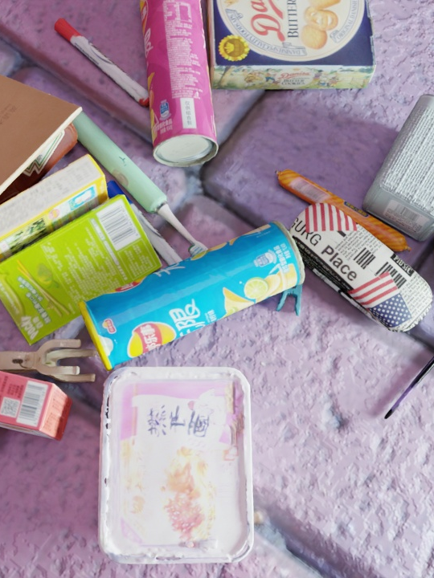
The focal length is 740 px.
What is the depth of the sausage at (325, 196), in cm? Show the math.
Edge pixels: (276, 172), (410, 250)
True size parallel to the image plane: about 16.4 cm
Apparent size = sqrt((410 - 276)^2 + (250 - 172)^2) = 155 px
Distance from the camera = focal length * true size / apparent size = 740 * 16.4 / 155 = 78.3 cm
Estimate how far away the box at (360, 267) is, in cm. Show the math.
Edge pixels: (296, 217), (423, 318)
True size parallel to the image plane: about 16.6 cm
Apparent size = sqrt((423 - 296)^2 + (318 - 217)^2) = 162 px
Distance from the camera = focal length * true size / apparent size = 740 * 16.6 / 162 = 75.8 cm
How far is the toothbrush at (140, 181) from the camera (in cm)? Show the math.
Edge pixels: (75, 119), (202, 251)
True size parallel to the image plane: about 19.3 cm
Apparent size = sqrt((202 - 75)^2 + (251 - 119)^2) = 183 px
Distance from the camera = focal length * true size / apparent size = 740 * 19.3 / 183 = 78.0 cm
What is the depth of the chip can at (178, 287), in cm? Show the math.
Edge pixels: (93, 344), (302, 259)
True size parallel to the image plane: about 21.7 cm
Apparent size = sqrt((302 - 93)^2 + (344 - 259)^2) = 226 px
Distance from the camera = focal length * true size / apparent size = 740 * 21.7 / 226 = 71.1 cm
